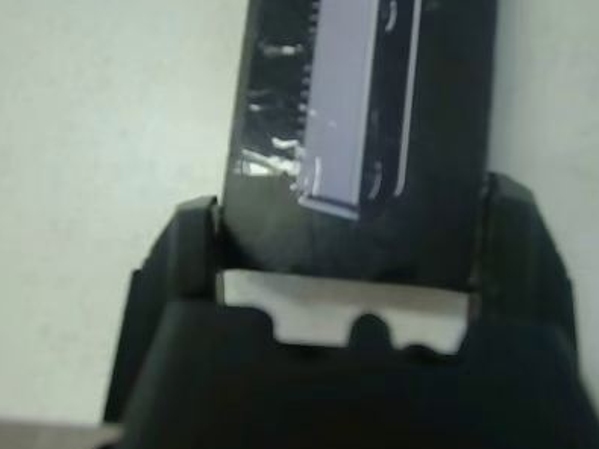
how far away is the point at (466, 91) from the camera in this shot
=> 0.095 m.
how far away is the point at (334, 196) from the camera in this shot
=> 0.097 m.
how far away is the point at (278, 249) from the camera in this shot
=> 0.099 m.
how far away is the point at (595, 342) from the camera in this shot
=> 0.105 m.
how far away is the point at (370, 433) from the camera in this shot
=> 0.043 m.
how far away is the point at (313, 37) from the camera in this shot
=> 0.104 m.
Is the separation between the point at (5, 143) and the camera under 0.3 m?
=> Yes.
